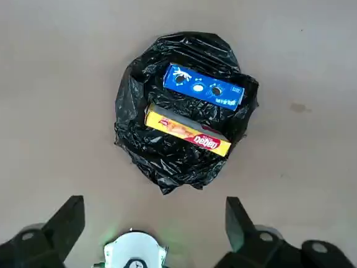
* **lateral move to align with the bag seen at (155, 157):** left: 3.3 cm
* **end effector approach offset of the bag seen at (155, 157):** 43.3 cm
